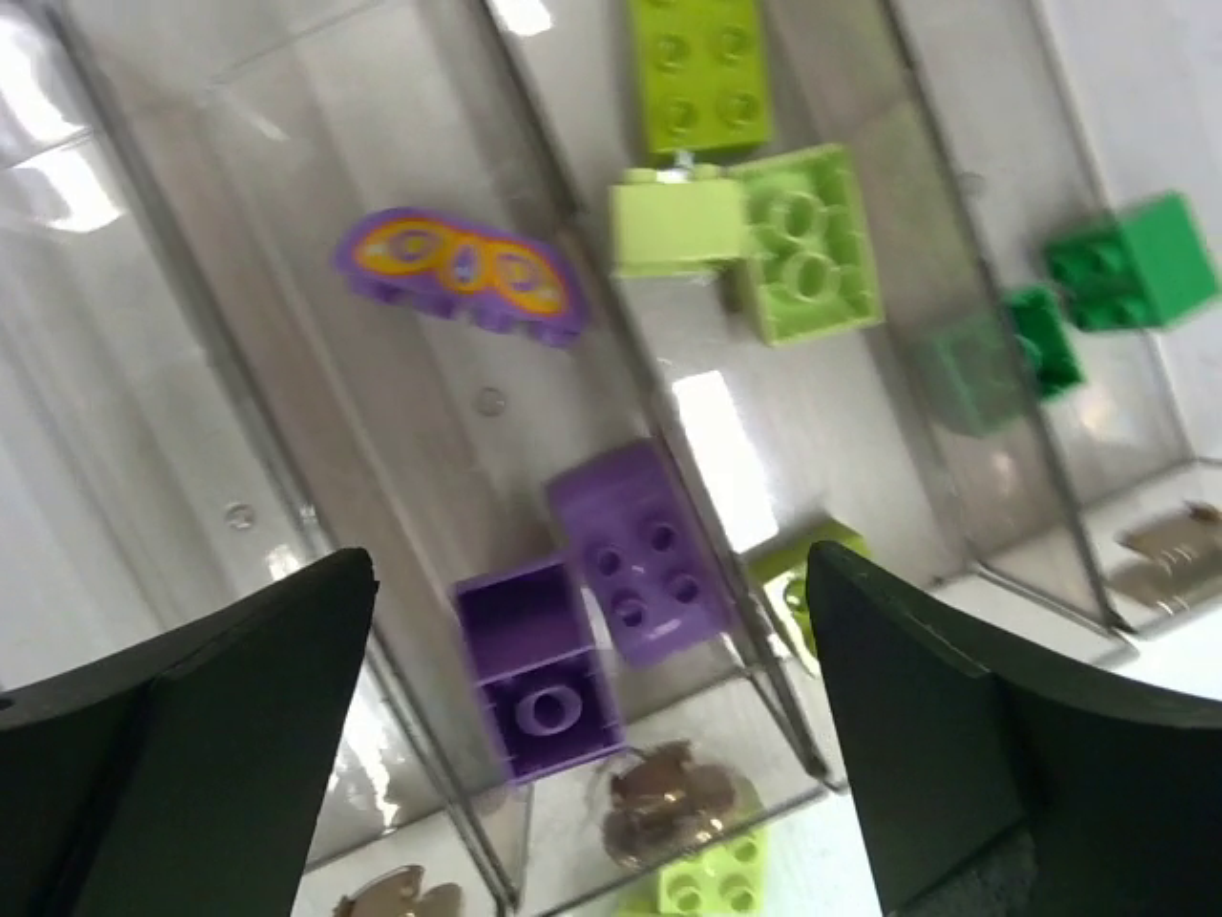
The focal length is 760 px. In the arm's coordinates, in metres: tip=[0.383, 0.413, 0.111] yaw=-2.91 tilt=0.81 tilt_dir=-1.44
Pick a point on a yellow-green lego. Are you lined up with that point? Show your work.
Yellow-green lego: pixel (716, 877)
Where the gripper would land, going straight down: (575, 521)
Error right in the image ~ 0.040 m
Error up in the image ~ -0.109 m
Image right, in the arm's axes = (cos(yaw), sin(yaw)) = (cos(-2.91), sin(-2.91)) = (-0.973, -0.230)
Image up, in the arm's axes = (-sin(yaw), cos(yaw)) = (0.230, -0.973)
Move = error right * image right + error up * image up = 0.040 * (-0.973, -0.230) + (-0.109) * (0.230, -0.973) = (-0.064, 0.097) m
New position = tip + move = (0.383, 0.413) + (-0.064, 0.097) = (0.319, 0.510) m
Length of the move = sqrt((-0.064)**2 + 0.097**2) = 0.116 m
Lined up (within 0.02 m)? 0.116 >= 0.02, so no
